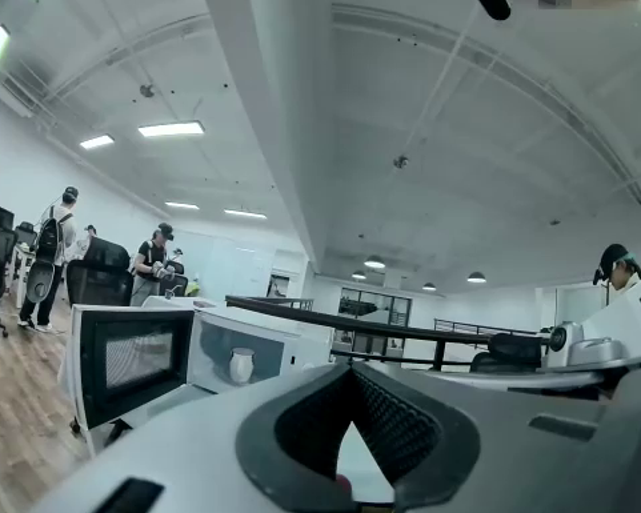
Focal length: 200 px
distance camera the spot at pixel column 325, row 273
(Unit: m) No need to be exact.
The camera is 6.63 meters from the spot at pixel column 325, row 273.
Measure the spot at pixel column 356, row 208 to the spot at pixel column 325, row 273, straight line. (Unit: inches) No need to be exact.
104 inches
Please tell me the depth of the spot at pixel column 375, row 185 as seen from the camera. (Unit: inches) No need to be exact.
The camera is 149 inches from the spot at pixel column 375, row 185.
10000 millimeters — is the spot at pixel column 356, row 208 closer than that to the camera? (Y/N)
Y
